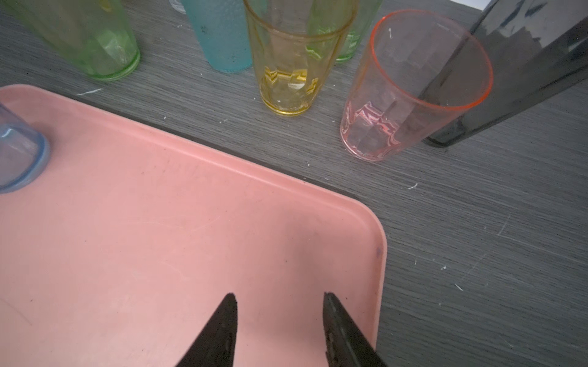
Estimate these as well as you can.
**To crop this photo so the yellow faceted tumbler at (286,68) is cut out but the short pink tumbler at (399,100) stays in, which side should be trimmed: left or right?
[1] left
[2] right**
1

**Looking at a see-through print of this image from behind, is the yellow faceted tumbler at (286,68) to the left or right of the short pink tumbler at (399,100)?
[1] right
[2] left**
1

